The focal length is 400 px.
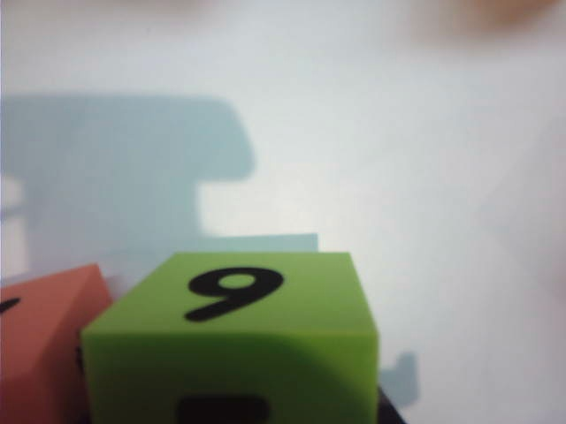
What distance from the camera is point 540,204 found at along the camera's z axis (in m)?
0.147

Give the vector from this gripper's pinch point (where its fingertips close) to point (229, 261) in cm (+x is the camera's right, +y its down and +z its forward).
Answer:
(-0.8, -2.4, 2.0)

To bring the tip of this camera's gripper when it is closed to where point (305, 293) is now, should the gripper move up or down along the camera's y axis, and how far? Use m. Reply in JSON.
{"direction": "up", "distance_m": 0.021}

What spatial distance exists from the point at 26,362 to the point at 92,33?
0.325 feet

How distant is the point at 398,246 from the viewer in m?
0.141

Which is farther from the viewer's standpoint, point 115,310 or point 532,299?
point 532,299

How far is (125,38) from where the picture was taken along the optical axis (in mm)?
128

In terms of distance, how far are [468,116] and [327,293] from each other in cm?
9.5

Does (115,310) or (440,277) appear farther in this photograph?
(440,277)

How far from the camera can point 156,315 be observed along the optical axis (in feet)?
0.243

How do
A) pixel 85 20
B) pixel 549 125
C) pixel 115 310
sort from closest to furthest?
pixel 115 310, pixel 85 20, pixel 549 125

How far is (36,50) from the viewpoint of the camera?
125 millimetres

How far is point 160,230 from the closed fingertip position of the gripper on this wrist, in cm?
5.8

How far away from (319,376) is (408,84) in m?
0.108

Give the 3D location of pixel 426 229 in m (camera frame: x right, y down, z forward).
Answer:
(0.048, 0.006, 0.142)

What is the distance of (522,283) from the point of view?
147mm

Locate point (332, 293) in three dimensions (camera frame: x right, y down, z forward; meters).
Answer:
(0.009, 0.017, 0.085)

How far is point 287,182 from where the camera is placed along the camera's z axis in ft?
0.445

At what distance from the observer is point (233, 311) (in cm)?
7.6

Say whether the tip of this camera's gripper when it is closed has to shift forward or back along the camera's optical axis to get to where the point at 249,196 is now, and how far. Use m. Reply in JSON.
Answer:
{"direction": "forward", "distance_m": 0.039}

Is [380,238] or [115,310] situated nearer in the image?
[115,310]

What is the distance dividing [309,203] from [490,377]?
0.303ft

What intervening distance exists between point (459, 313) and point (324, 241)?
5.6cm

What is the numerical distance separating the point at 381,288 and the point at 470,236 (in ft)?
0.123

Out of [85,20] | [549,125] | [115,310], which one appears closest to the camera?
[115,310]

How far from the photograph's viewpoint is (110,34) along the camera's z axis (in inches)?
5.01

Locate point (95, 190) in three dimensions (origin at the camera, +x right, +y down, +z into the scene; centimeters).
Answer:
(-6.2, -0.7, 12.8)
